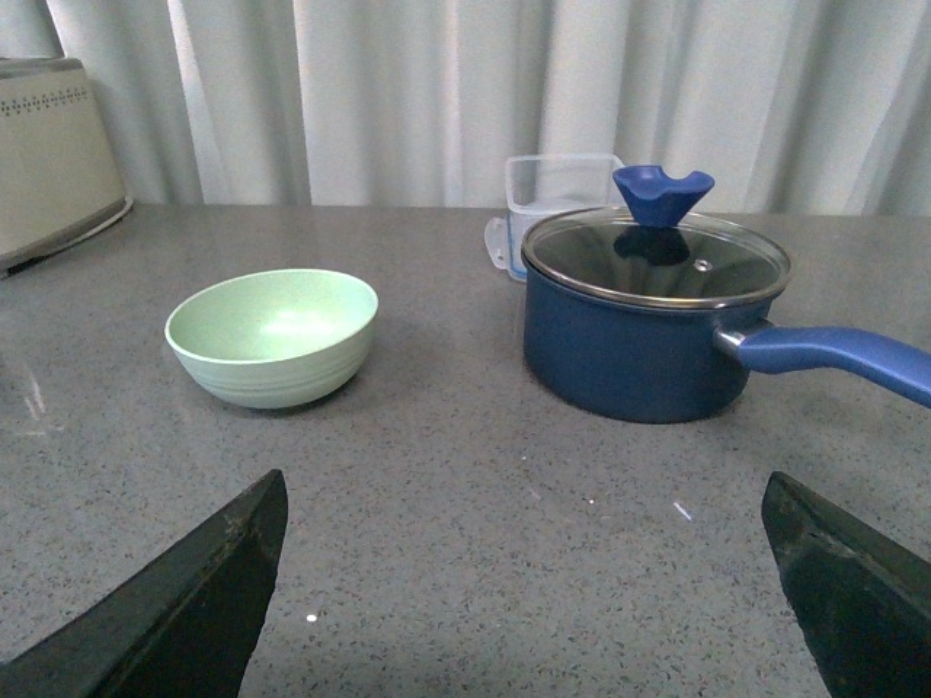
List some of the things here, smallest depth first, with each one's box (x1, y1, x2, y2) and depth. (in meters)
blue pot with lid: [521, 166, 931, 423]; 0.312 m
light green bowl: [164, 269, 378, 409]; 0.425 m
beige appliance: [0, 58, 132, 276]; 0.609 m
white curtain: [0, 0, 931, 215]; 0.712 m
clear plastic container: [484, 154, 624, 281]; 0.735 m

